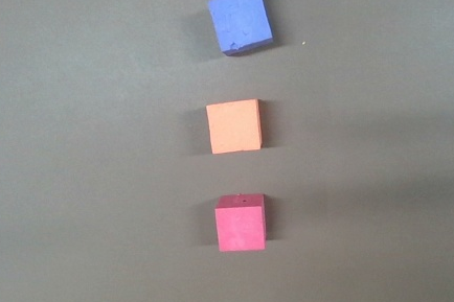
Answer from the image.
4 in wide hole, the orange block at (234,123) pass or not Yes
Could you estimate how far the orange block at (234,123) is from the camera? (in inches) 19
